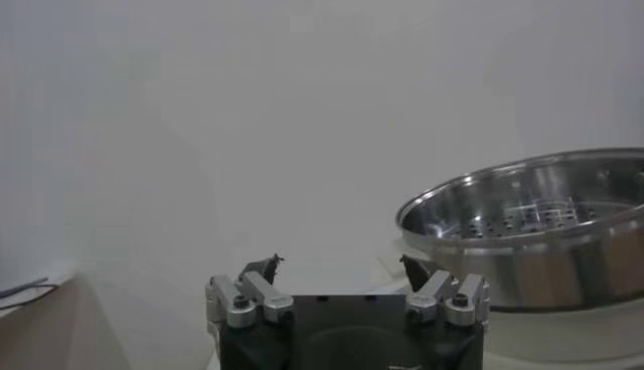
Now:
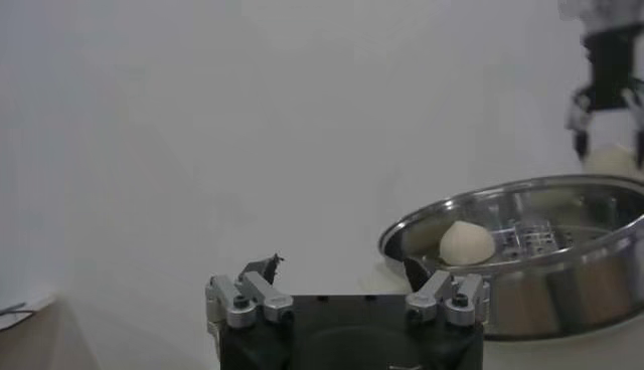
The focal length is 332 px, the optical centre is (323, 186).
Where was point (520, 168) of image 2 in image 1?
[540, 145]
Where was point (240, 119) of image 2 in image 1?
[253, 94]
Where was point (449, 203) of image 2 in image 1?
[468, 179]
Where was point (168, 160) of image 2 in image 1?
[181, 136]
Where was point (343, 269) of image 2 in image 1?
[356, 247]
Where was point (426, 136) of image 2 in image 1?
[442, 112]
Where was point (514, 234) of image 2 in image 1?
[534, 211]
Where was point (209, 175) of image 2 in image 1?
[222, 152]
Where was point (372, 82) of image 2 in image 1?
[388, 56]
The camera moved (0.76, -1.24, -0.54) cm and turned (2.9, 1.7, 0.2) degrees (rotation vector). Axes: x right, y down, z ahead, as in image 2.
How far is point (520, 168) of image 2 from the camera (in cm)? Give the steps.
Match in image 1: (540, 145)
Lens distortion: small
Without the rotation = (540, 145) rotated by (-2.9, -1.7, -0.2) degrees = (525, 162)
Parallax in y = 162 - 168 = -6 px, too small to triangulate
Depth by eye ≈ 70.7 cm
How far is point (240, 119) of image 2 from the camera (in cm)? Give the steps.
Match in image 1: (253, 94)
Lens distortion: small
Without the rotation = (253, 94) rotated by (-2.9, -1.7, -0.2) degrees = (243, 112)
Parallax in y = 112 - 119 = -7 px, too small to triangulate
Depth by eye ≈ 65.7 cm
